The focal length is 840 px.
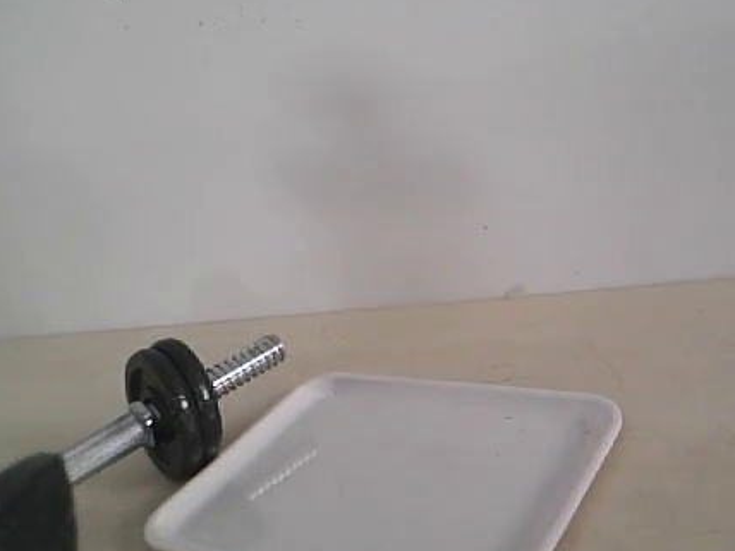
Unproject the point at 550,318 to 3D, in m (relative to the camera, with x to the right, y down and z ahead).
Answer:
(0.147, 0.035, 0.673)

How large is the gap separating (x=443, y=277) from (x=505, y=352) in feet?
0.41

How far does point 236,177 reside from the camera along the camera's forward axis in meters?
0.78

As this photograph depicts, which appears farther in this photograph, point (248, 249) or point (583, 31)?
point (248, 249)

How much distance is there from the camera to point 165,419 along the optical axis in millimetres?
578

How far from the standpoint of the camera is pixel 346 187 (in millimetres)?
743

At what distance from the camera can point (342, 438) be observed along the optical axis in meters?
0.59

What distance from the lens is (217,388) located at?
0.61 metres

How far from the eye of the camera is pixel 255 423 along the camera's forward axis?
2.140 feet

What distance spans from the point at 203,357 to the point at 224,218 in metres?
0.13

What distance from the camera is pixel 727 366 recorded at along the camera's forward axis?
53.8cm

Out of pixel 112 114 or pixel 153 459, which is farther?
pixel 112 114

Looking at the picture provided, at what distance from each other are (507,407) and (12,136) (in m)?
0.57

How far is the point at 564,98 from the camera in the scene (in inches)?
24.98

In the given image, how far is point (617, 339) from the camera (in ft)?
2.01

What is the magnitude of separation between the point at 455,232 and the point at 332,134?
13.4 cm

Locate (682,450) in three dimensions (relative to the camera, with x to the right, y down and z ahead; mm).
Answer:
(180, 100, 472)

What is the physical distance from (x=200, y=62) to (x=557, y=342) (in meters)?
0.39

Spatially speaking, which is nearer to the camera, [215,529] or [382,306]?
[215,529]

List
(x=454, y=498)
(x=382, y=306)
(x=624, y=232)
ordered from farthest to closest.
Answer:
1. (x=382, y=306)
2. (x=624, y=232)
3. (x=454, y=498)

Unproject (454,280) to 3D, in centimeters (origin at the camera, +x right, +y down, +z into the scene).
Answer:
(7.7, 0.5, 74.3)

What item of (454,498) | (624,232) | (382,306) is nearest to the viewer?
(454,498)

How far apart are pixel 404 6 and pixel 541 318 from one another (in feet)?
0.88
